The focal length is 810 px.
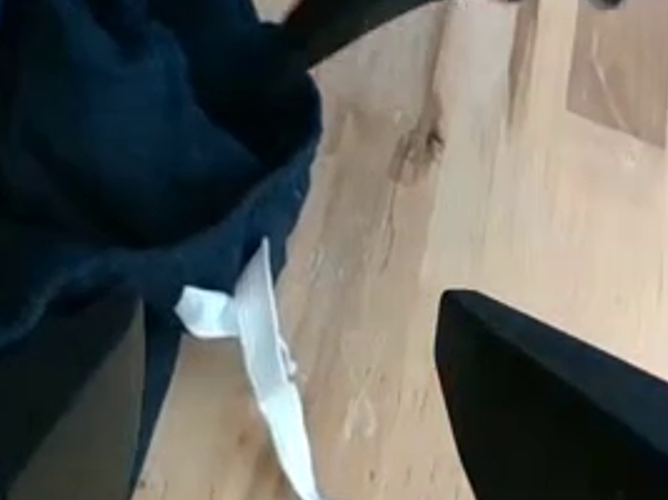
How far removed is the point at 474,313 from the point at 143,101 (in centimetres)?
16.3

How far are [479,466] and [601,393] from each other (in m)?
0.022

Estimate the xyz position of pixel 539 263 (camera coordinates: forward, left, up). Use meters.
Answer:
(0.306, -0.071, -0.004)

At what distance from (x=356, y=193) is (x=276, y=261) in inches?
2.37

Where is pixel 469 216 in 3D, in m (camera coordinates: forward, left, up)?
(0.303, -0.047, 0.013)

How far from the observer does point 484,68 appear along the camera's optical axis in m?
0.329

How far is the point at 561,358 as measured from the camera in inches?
3.36

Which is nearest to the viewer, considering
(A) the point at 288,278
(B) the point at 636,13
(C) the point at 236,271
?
(C) the point at 236,271

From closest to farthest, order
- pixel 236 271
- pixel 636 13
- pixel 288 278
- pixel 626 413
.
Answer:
1. pixel 626 413
2. pixel 236 271
3. pixel 288 278
4. pixel 636 13

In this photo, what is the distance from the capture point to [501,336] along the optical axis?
0.090 m

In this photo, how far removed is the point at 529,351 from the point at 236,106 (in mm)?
186

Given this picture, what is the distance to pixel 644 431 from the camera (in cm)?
7.0

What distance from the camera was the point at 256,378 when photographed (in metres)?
0.220

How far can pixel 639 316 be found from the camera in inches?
12.32

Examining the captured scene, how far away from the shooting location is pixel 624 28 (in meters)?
0.361

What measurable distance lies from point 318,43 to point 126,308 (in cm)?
16.9

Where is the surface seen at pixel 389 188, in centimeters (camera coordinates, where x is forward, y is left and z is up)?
(29.6, -1.8, 2.2)

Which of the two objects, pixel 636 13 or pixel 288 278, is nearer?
pixel 288 278

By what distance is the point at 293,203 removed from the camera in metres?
0.236

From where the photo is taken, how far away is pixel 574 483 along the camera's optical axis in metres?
0.076

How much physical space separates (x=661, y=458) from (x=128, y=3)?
21.8 centimetres

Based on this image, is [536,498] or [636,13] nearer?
[536,498]

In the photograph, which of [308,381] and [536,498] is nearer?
[536,498]
